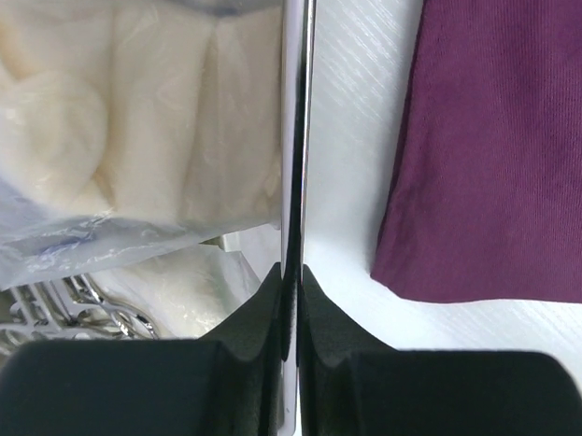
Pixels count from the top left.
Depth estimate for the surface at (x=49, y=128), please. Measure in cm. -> It's roughly 11.7 cm from the lens.
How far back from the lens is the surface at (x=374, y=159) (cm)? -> 13.5 cm, roughly.
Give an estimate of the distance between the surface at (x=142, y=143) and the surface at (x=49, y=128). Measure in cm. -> Best guess: 2.8 cm.
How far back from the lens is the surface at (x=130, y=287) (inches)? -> It's about 6.6 in away.
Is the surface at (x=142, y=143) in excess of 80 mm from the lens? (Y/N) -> Y.
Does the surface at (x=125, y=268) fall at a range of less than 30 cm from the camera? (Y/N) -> Y.
